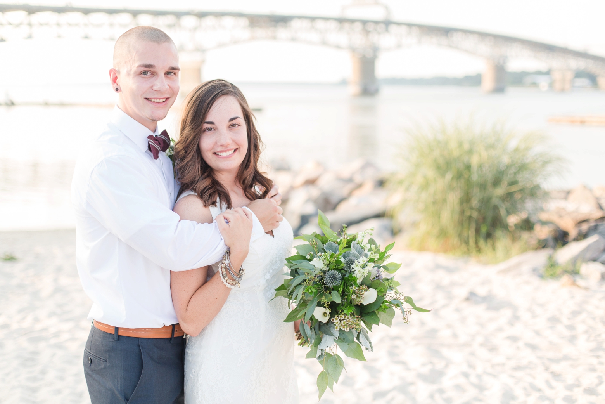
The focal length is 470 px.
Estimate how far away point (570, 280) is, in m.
4.949
